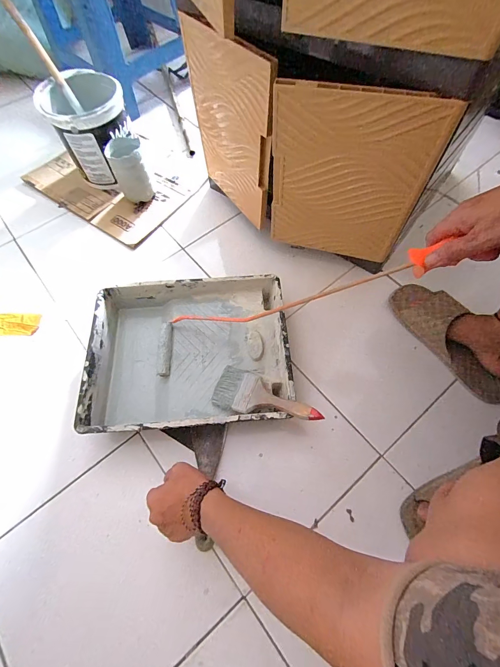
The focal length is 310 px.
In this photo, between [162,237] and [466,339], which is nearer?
[466,339]

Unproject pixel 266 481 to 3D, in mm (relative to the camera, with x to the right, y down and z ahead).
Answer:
(27, 242, 506)

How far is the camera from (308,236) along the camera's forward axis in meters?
0.63

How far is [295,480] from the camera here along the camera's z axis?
0.51 metres

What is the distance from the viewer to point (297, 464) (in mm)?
522

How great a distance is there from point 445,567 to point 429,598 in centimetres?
2.4

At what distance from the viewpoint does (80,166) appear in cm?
78.4

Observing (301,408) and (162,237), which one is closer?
(301,408)

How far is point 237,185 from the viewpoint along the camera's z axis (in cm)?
66.2

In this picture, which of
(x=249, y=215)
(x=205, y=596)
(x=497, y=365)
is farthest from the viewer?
(x=249, y=215)

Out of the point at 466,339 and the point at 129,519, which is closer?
the point at 129,519

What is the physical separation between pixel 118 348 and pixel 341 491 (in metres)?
0.46

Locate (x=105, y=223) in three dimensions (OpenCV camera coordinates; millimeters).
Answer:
(-356, -271, 763)

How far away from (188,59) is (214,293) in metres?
0.42

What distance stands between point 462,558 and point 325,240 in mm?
546

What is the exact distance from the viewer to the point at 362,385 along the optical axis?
82.6cm

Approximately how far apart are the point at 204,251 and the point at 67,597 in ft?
2.16

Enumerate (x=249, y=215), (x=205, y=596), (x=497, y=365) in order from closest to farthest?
1. (x=205, y=596)
2. (x=497, y=365)
3. (x=249, y=215)

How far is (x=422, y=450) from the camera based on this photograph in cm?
51.6

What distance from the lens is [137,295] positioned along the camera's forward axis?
61.5cm

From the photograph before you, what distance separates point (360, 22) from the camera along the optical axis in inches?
13.83

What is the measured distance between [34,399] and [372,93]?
28.76 inches

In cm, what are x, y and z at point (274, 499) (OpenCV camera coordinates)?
(3.8, 26.4, 49.2)
